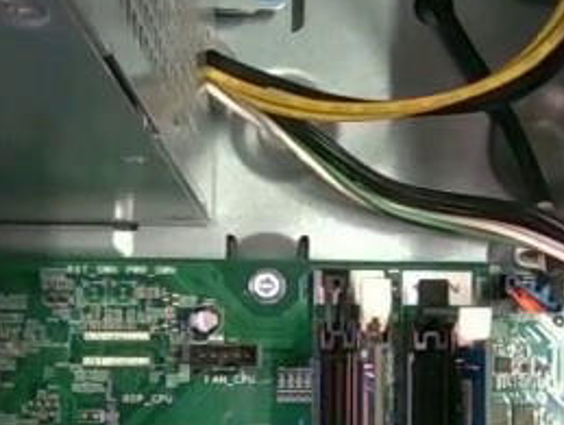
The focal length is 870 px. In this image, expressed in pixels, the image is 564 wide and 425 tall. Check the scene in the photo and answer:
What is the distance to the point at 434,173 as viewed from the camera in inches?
8.48

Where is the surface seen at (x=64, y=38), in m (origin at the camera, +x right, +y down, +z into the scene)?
(-0.020, -0.016, 0.083)

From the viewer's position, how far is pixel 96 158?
0.14 metres

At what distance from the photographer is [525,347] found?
199 mm

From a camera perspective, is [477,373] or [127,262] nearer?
[477,373]

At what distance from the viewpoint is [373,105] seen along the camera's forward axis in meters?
0.18

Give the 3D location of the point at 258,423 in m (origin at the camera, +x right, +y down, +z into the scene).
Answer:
(-0.005, 0.049, 0.196)

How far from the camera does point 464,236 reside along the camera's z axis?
20.8cm

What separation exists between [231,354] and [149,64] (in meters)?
0.10

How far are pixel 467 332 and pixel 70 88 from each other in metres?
0.11

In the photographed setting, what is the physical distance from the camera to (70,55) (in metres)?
0.09

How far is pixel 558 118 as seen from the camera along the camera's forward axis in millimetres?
217

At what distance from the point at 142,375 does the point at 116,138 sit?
0.09 m

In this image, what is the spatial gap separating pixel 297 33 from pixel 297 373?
8.5cm

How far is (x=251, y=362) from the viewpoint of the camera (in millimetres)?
198

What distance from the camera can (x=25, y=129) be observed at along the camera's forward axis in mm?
119

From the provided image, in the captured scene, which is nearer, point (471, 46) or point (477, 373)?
point (477, 373)

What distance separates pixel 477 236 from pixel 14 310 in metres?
0.11

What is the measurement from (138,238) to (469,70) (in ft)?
0.30

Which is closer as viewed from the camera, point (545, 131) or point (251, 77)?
point (251, 77)

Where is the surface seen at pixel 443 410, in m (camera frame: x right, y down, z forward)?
(0.035, 0.043, 0.182)
